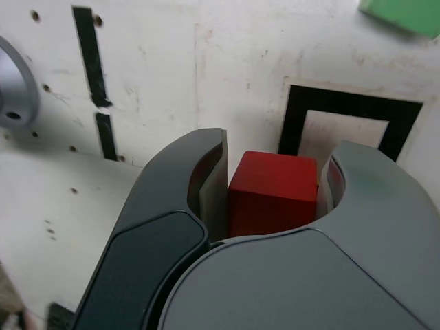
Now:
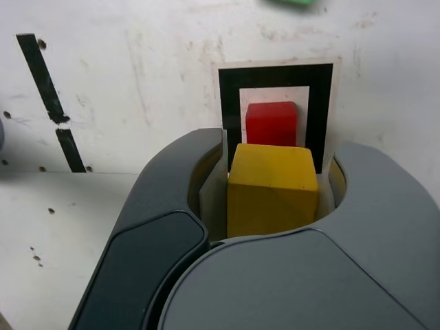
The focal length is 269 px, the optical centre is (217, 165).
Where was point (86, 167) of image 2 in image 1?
[119, 156]
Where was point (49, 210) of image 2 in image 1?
[72, 189]
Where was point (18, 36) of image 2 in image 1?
[74, 7]
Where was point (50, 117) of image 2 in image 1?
[92, 99]
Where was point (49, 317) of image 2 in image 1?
[54, 285]
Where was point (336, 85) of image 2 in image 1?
[419, 127]
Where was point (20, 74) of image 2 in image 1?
[69, 49]
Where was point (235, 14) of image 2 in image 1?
[327, 29]
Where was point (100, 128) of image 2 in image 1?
[143, 121]
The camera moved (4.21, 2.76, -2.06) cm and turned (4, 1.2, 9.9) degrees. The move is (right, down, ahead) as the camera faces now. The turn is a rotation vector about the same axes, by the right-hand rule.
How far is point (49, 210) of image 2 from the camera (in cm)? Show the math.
In image 1: (72, 189)
Lens distortion: small
With the camera's turn undone = (72, 189) rotated by (-4, -1.2, -9.9) degrees = (71, 234)
Parallax in y = 234 - 210 = 24 px
Pixels from centre = 234 - 165 = 69 px
Depth = (focal length * move down - pixels from centre * move ahead) / parallax = (269 * 2.76 - 69 * (-2.06)) / 24 = (742.44 - (-142.14)) / 24 = 884.58 / 24 = 36.9 cm
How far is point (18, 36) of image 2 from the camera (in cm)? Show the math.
In image 1: (74, 7)
Lens distortion: small
With the camera's turn undone = (74, 7) rotated by (-4, -1.2, -9.9) degrees = (49, 56)
Parallax in x = 49 - 18 = 31 px
Pixels from centre = 49 - 217 = -168 px
Depth = (focal length * move right - pixels from centre * move ahead) / parallax = (269 * 4.21 - (-168) * (-2.06)) / 31 = (1132.49 - 346.08) / 31 = 786.41 / 31 = 25.4 cm
